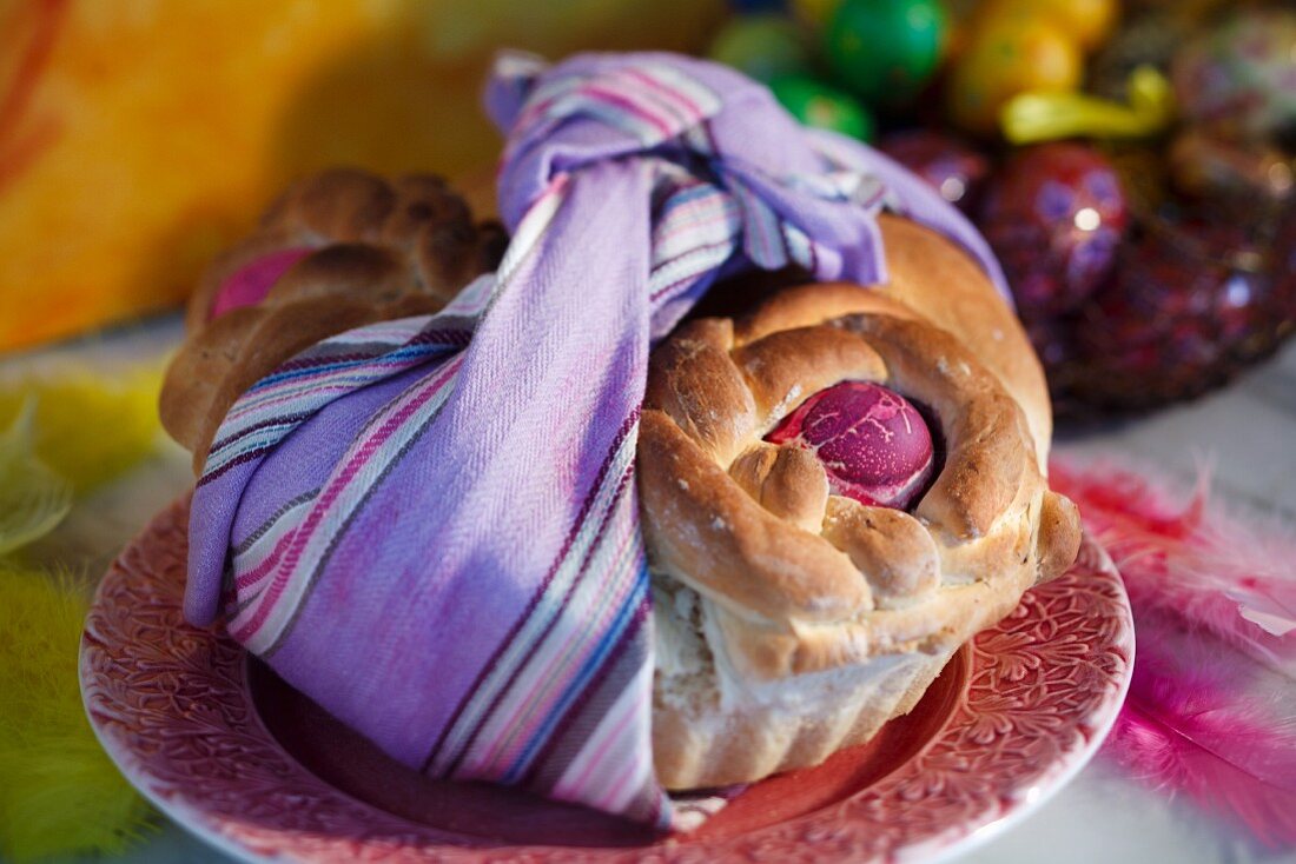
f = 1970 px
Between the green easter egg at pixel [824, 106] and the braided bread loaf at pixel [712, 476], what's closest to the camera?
The braided bread loaf is closer to the camera.

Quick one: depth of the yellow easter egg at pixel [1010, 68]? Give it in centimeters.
74 cm or so.

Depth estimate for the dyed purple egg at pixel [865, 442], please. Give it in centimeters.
51 cm, roughly.

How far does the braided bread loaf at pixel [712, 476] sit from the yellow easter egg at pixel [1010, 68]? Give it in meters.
Close to 0.32 m.

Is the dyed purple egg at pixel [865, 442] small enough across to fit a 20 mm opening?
No.

